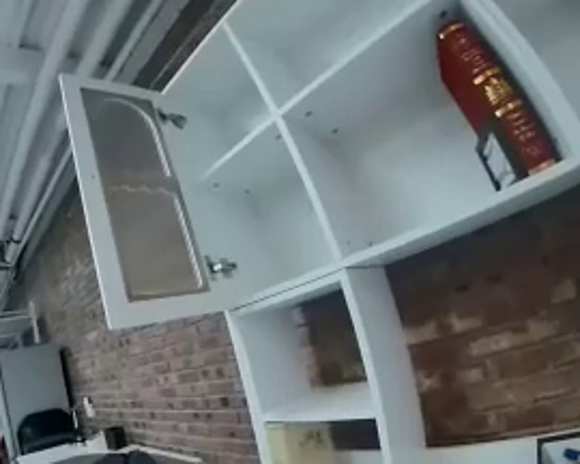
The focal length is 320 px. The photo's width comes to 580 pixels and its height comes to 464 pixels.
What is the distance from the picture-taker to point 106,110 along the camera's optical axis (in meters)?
0.711

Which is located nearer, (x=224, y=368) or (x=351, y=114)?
(x=351, y=114)

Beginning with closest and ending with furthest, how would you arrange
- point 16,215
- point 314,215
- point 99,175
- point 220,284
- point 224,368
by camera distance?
point 99,175, point 220,284, point 314,215, point 224,368, point 16,215

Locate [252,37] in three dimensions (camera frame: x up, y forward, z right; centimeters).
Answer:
(49.6, 82.8, -6.0)

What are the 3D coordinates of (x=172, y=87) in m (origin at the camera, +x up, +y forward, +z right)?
(0.420, 0.876, -0.294)

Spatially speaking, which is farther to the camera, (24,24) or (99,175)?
(24,24)

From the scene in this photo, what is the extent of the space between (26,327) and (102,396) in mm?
1693

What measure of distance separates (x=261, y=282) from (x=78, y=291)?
65.86 inches

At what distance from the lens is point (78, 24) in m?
1.126

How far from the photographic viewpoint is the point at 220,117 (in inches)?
41.68

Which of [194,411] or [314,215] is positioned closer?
[314,215]

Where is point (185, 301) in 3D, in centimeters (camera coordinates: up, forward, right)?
(-14.0, 63.6, -20.4)

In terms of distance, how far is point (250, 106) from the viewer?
1.007 metres

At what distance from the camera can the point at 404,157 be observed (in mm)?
786

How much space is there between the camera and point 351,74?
0.647 meters

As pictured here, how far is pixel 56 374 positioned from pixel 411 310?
2.466 metres

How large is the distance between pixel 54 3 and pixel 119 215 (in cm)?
145.0

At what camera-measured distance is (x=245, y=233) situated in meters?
0.905

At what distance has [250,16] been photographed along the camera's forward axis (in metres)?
0.773

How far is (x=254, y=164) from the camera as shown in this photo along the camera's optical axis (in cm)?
82.6

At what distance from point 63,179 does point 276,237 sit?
1.751 metres

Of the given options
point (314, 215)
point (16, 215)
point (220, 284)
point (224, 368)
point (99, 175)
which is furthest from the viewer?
point (16, 215)

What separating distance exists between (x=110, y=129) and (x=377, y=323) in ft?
2.323
